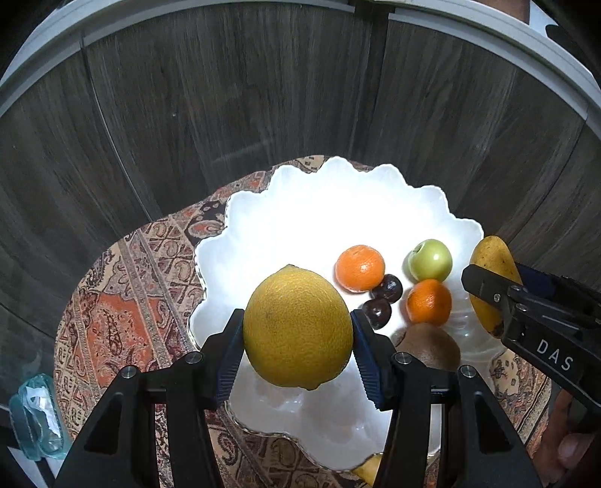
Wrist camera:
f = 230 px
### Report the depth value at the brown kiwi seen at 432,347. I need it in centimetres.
Around 14.1 cm.

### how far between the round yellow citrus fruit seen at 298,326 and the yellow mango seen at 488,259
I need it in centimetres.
Around 13.9 cm.

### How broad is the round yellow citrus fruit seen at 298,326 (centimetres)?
Around 4.8 cm.

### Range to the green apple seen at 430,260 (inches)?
Around 7.6 in.

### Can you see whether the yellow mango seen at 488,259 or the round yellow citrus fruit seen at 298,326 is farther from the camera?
The yellow mango.

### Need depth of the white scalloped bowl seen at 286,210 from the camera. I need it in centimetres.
Around 23.3 cm.

